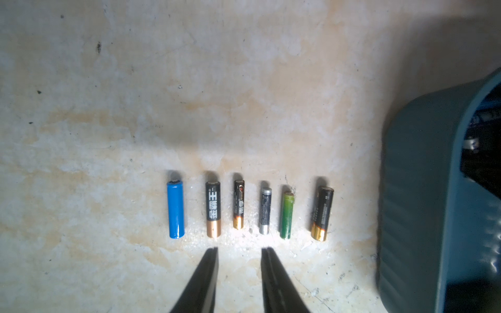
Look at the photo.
[request] What's the distance from my viewpoint to the black-and-gold battery at 239,186? Answer in a sentence.
[reply] Seen from the camera, the black-and-gold battery at 239,186 lies at a depth of 6.3 inches.
[request] tcp to the dark battery at 265,190 along the approach axis, how far
Answer in a sentence.
[reply] The forward distance from the fingertips along the approach axis to the dark battery at 265,190 is 2.8 inches.
[request] Estimate the straight-line distance from the gripper tips to the blue battery at 174,185. Answer in a sentence.
[reply] The straight-line distance between the gripper tips and the blue battery at 174,185 is 3.5 inches.
